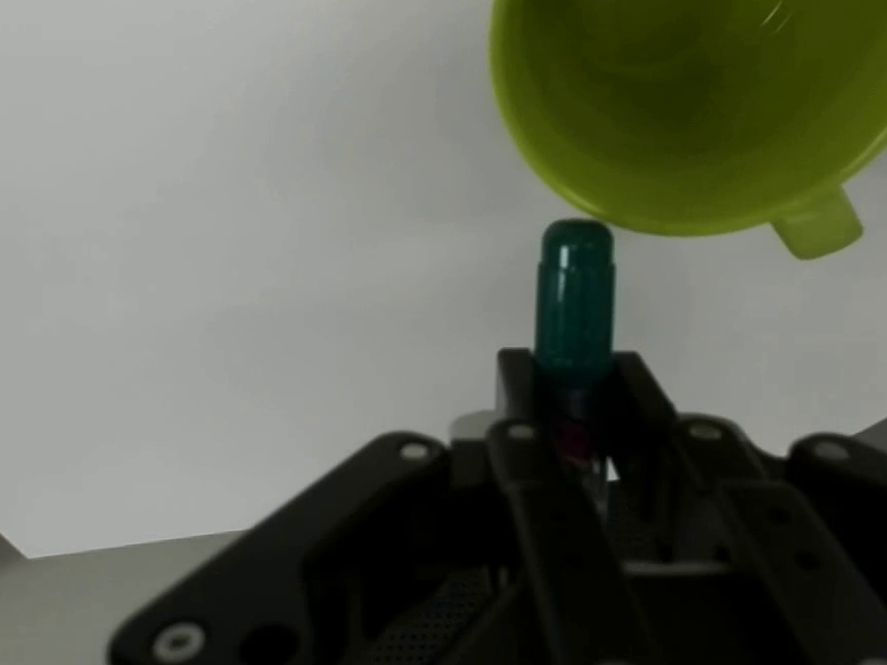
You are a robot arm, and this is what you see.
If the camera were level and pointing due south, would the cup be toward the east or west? west
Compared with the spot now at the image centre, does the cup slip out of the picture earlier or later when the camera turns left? earlier
